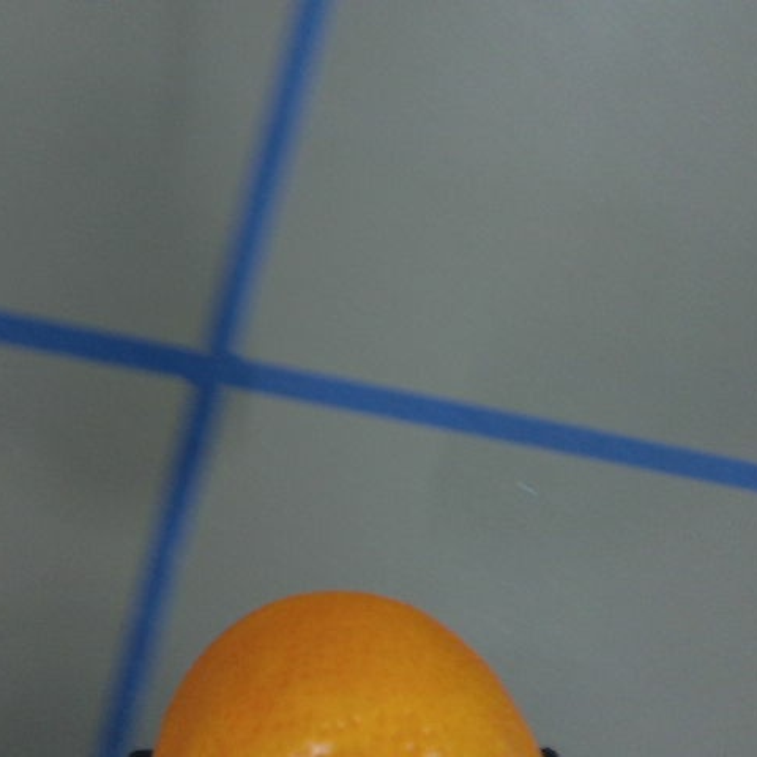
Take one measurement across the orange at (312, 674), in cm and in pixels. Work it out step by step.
True size: about 5.9 cm
Edge pixels: (188, 674), (494, 674)
Apparent size = 494 - 188 = 306 px
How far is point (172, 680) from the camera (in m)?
0.238
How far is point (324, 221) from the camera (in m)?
0.229
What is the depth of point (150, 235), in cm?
22.3
